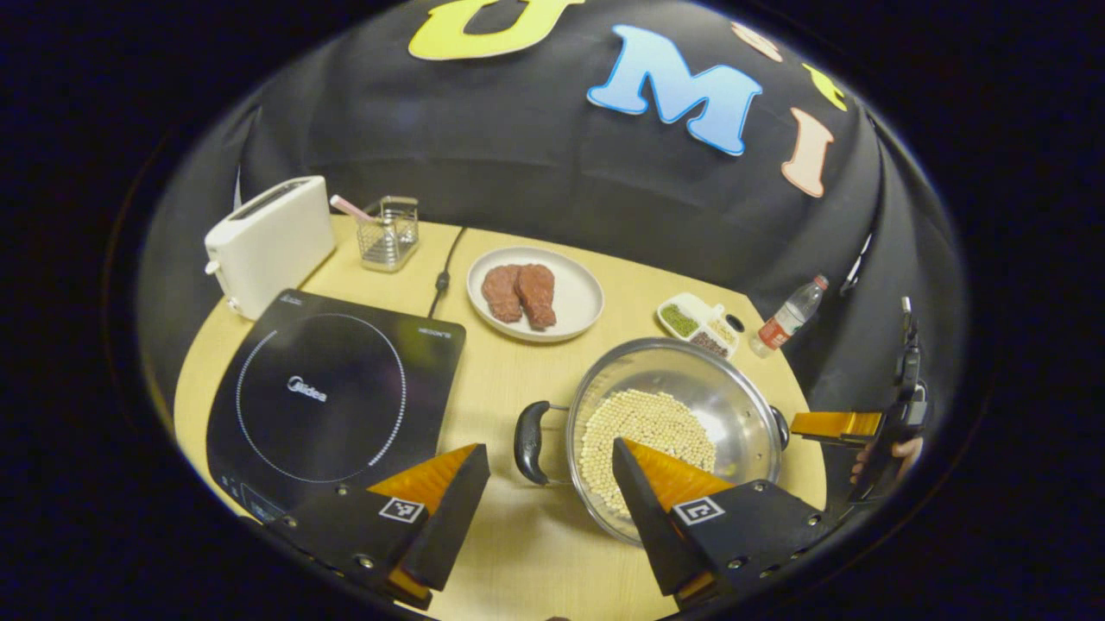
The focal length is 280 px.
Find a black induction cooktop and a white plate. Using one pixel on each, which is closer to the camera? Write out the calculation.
Black induction cooktop: pixel (328, 410), depth ≈ 17.7 cm
White plate: pixel (577, 291), depth ≈ 47.1 cm
Compare the depths: 17.7 < 47.1
Closer: black induction cooktop
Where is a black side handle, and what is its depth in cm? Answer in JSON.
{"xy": [527, 429], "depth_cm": 19.6}
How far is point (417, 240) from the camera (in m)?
0.453
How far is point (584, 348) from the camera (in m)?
0.394
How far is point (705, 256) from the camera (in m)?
0.639
